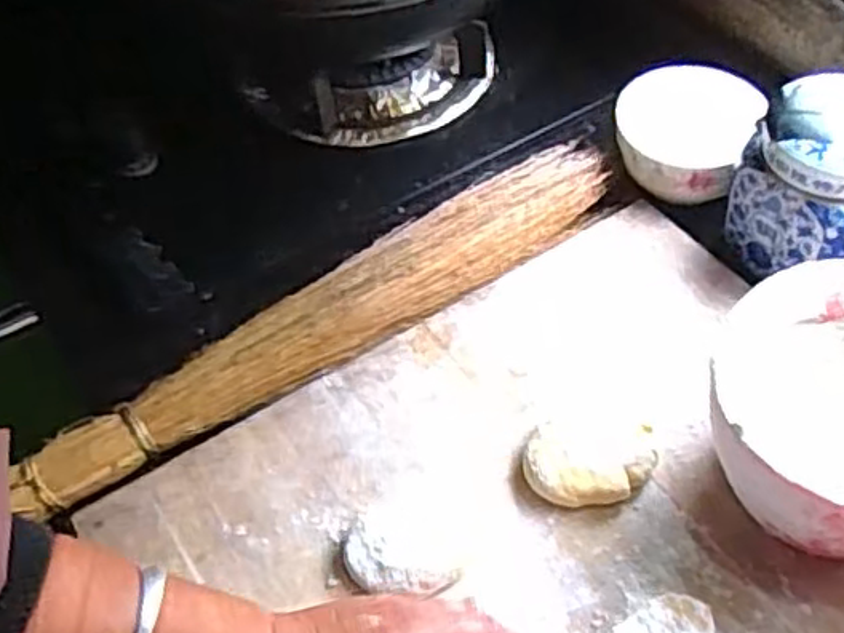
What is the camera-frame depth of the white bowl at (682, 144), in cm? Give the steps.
Opposite edges: (613, 111), (767, 111)
Actual span across the view ≈ 11.6 cm
Span in pixels = 767 - 613 = 154 px
Focal length ≈ 940 px
Depth = focal length × actual span / span in pixels = 940 × 11.6 / 154 = 70.8 cm
